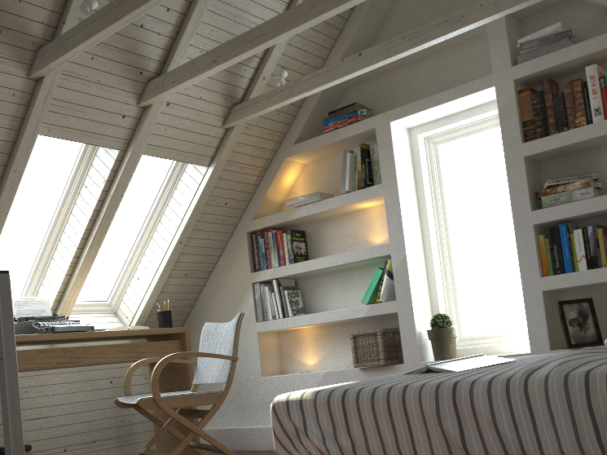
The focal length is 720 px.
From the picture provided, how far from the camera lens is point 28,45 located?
306 centimetres

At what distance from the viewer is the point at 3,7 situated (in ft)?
9.55

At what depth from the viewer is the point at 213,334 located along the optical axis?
3.62 meters

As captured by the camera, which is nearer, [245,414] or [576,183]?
[576,183]

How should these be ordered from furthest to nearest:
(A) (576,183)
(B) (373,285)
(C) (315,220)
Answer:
(C) (315,220) → (B) (373,285) → (A) (576,183)

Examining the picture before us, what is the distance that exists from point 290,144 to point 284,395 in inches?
104

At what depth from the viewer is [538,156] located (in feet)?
11.8

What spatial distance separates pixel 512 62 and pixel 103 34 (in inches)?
77.7

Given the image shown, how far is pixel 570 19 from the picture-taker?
3700 millimetres

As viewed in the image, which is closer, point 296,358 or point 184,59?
point 184,59

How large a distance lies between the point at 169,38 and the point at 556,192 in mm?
1973

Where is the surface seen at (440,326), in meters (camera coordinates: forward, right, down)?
(3.82, 0.73, 0.53)

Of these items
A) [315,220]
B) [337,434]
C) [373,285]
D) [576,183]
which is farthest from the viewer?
[315,220]

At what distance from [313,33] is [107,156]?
134 centimetres

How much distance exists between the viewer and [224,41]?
148 inches

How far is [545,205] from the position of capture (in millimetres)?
3491

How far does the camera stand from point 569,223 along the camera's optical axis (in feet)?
11.4

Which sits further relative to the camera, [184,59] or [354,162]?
[354,162]

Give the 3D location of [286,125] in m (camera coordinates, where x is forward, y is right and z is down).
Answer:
(4.44, -0.11, -0.61)

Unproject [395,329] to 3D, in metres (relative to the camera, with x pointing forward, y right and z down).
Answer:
(4.06, 0.52, 0.58)

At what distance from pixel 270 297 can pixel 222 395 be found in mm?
1352

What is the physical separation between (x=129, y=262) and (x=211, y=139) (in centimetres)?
102

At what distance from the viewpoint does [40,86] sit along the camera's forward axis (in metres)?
3.17
